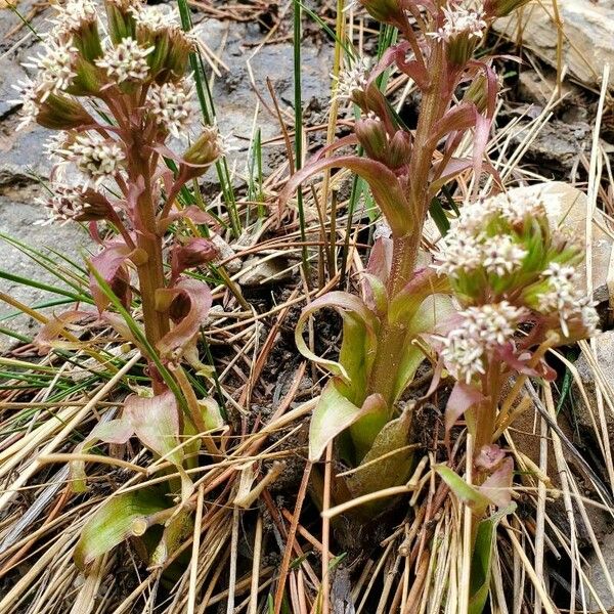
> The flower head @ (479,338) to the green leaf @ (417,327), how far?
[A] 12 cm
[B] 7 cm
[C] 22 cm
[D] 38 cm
[B] 7 cm
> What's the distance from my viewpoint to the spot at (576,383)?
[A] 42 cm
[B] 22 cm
[A] 42 cm
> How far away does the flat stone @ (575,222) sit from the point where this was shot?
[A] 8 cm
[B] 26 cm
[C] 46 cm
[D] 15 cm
[C] 46 cm
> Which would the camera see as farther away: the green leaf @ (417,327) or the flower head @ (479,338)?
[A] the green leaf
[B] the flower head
[A] the green leaf
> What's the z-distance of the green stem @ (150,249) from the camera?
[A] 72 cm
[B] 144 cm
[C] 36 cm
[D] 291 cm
[C] 36 cm
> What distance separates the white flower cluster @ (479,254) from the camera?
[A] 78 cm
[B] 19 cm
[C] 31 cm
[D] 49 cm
[C] 31 cm
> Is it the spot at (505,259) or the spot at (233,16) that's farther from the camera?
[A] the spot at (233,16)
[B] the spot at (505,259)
[A] the spot at (233,16)
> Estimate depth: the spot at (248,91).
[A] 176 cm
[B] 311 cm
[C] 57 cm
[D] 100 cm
[C] 57 cm
